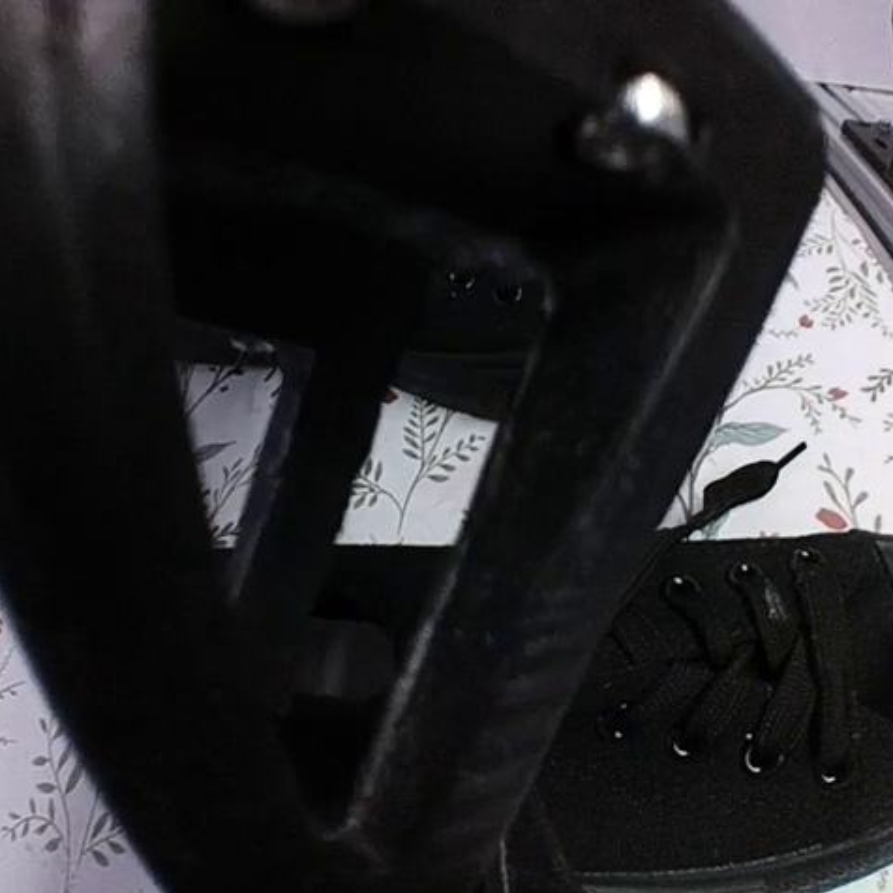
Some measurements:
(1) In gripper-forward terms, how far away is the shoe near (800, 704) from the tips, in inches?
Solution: The forward offset of the shoe near (800, 704) from the gripper's fingertips along the approach axis is 0.6 inches.
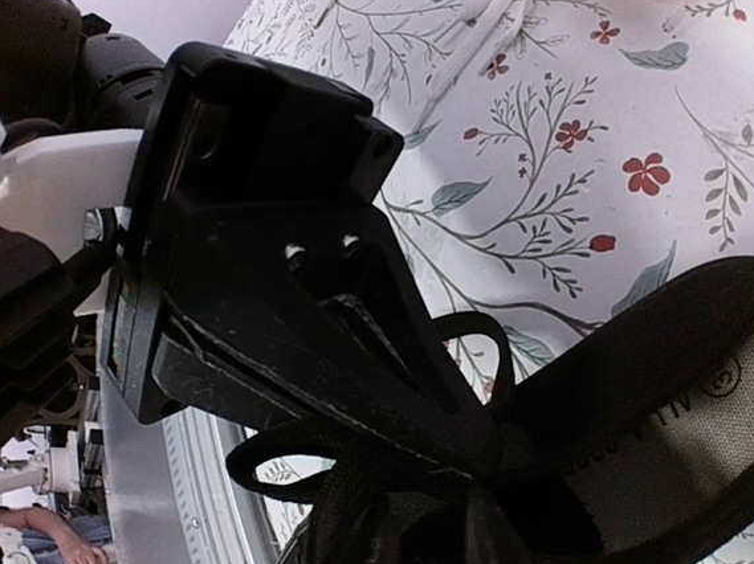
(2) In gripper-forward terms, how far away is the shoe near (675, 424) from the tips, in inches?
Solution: The forward offset of the shoe near (675, 424) from the gripper's fingertips along the approach axis is 0.6 inches.
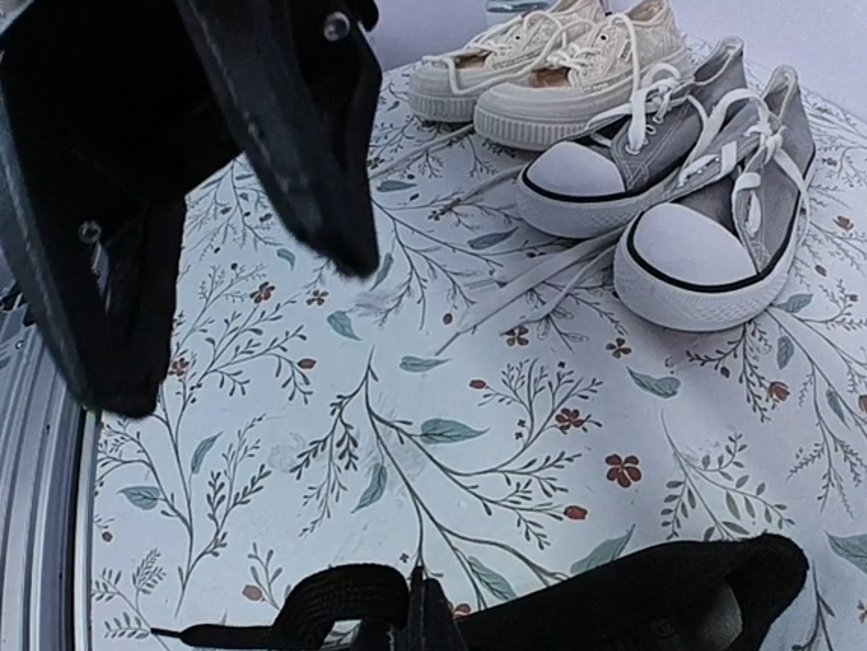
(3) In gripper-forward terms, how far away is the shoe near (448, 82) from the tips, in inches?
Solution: The forward offset of the shoe near (448, 82) from the gripper's fingertips along the approach axis is 15.7 inches.
